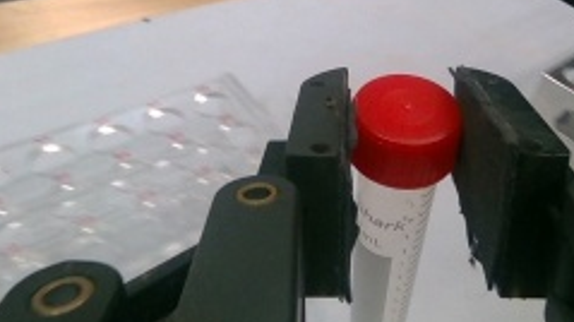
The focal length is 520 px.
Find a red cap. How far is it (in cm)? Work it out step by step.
Pixel: (407, 109)
Edge pixels: (359, 130), (460, 134)
Size in the image = sqrt((460 - 359)**2 + (134 - 130)**2) = 101 px
Actual size ~ 1.9 cm
Distance from the camera = focal length * actual size / size in the image = 520 * 1.9 / 101 = 9.8 cm
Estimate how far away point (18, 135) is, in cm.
30.6
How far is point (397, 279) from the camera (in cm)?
12.4
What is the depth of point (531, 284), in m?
0.08
